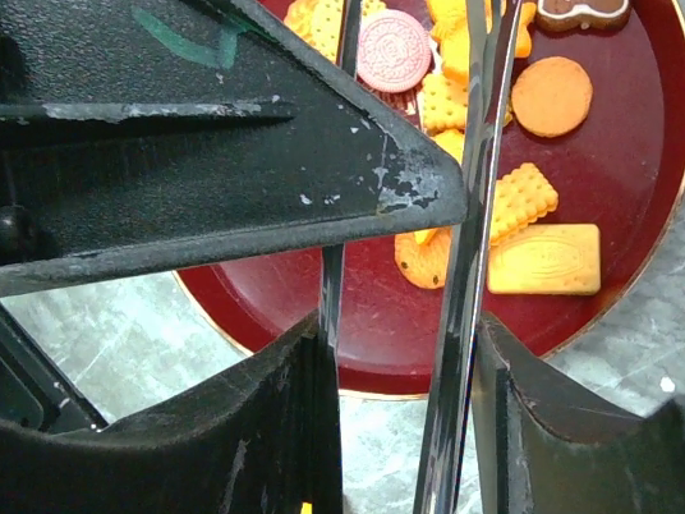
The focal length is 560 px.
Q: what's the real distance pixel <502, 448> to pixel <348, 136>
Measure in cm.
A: 5.8 centimeters
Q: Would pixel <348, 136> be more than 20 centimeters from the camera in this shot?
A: Nope
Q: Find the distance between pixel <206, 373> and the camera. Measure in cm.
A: 33.9 centimeters
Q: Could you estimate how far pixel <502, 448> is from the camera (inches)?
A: 3.2 inches
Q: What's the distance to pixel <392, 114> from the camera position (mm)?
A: 101 millimeters
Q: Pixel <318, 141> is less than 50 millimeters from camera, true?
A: Nope
